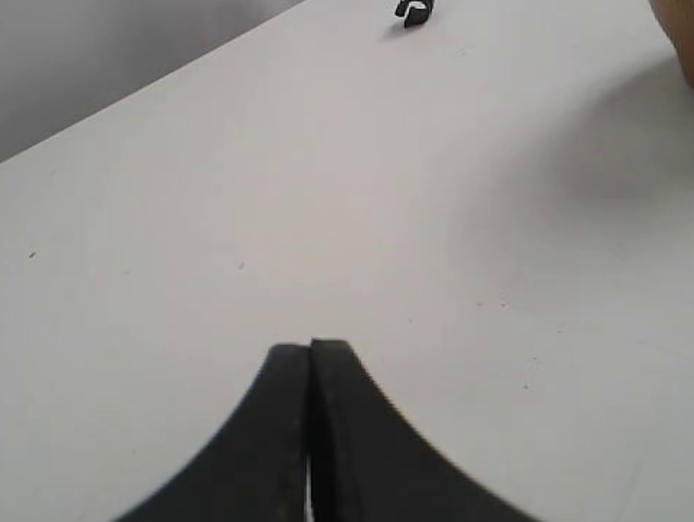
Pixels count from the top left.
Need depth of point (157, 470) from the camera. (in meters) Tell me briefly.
The distance from the camera to point (157, 470) is 0.330 meters.
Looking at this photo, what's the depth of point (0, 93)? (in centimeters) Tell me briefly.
The estimated depth of point (0, 93) from the camera is 65.9 centimeters.
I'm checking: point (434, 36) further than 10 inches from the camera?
Yes.
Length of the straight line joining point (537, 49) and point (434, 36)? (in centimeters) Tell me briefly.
Measured in 3D, the distance from point (537, 49) to point (434, 36) is 8.9 centimeters.
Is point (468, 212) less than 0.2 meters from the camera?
No.
